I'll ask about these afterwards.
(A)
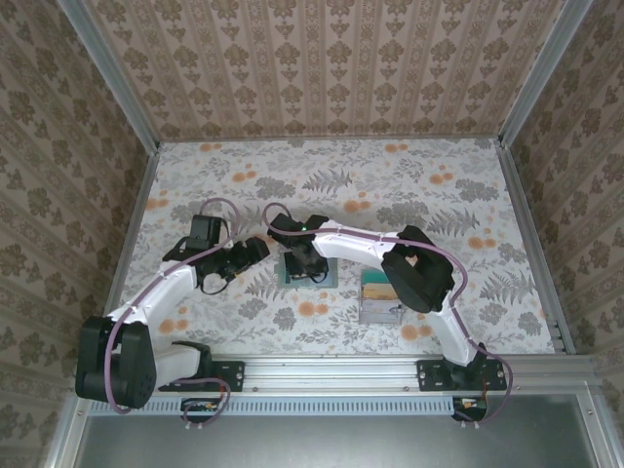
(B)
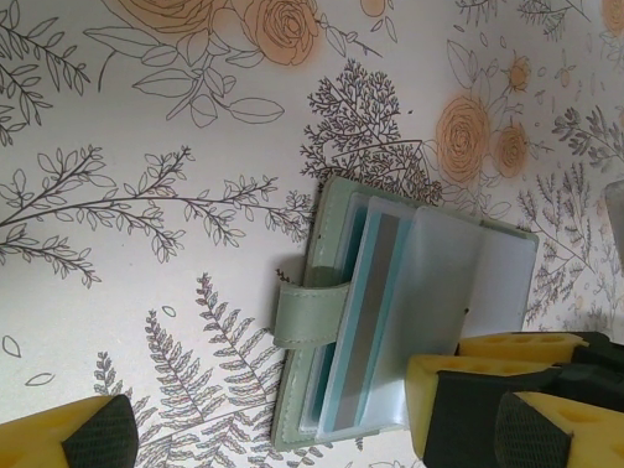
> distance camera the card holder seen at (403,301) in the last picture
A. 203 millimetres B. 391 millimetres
A
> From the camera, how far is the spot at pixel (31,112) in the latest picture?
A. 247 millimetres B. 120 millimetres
B
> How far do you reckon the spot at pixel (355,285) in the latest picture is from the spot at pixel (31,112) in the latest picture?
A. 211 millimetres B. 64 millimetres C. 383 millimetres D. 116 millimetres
D
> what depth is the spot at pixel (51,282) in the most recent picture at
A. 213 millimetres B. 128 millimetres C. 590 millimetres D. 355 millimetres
B
